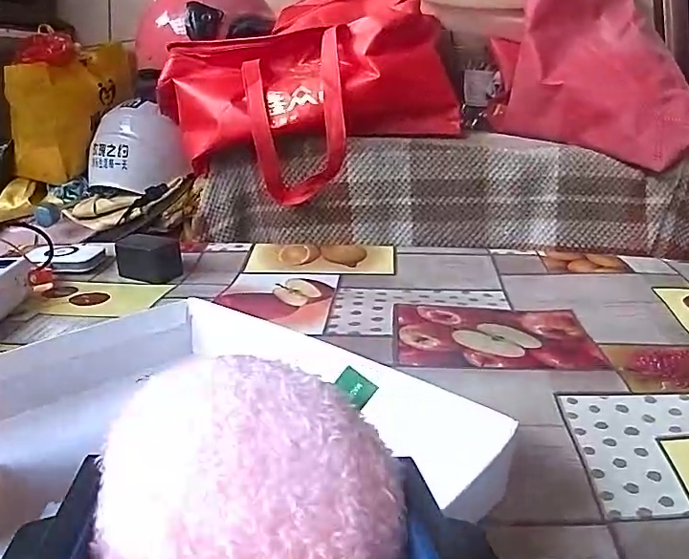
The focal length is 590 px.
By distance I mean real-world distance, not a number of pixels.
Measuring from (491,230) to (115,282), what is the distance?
477 mm

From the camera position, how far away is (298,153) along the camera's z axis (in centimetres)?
77.2

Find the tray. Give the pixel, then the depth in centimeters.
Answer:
(449, 424), 27.5 centimeters

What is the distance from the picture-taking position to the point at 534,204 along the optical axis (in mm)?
745

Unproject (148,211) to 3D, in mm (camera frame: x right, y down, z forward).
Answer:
(-301, -108, 879)

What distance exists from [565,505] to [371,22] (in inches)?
25.83

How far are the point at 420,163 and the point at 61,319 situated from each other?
1.608 ft

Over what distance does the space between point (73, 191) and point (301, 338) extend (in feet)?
2.561

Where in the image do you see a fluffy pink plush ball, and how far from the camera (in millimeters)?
(248,510), 86 millimeters

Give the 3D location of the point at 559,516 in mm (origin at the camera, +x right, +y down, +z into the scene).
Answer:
(106, 110, 253)

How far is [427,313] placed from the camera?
0.500m

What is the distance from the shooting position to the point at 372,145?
30.28 inches

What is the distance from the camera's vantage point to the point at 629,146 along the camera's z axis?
67.4cm

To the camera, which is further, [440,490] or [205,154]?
[205,154]

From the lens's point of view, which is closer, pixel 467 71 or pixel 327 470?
pixel 327 470

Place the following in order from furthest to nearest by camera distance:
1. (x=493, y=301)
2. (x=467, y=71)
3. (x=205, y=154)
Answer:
(x=467, y=71)
(x=205, y=154)
(x=493, y=301)

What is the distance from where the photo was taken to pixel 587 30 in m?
0.691

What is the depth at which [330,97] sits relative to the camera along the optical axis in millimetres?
720

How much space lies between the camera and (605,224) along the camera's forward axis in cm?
71.5
